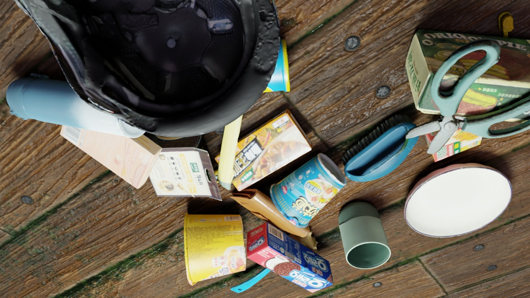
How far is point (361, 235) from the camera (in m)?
0.701
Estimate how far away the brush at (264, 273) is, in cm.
84.5
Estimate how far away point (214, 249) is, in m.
0.689
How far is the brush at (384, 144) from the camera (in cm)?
62.8
